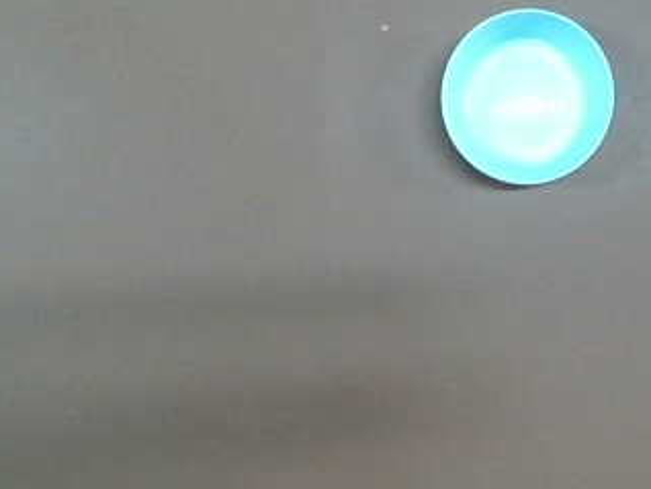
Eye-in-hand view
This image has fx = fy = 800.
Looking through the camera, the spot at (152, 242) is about 25 in away.
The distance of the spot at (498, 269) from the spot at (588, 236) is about 3 in.
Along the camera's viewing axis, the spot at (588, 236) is 23 in out.
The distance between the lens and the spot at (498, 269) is 23 in.
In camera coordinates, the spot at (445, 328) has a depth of 24 in.
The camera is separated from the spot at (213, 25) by 24 in.
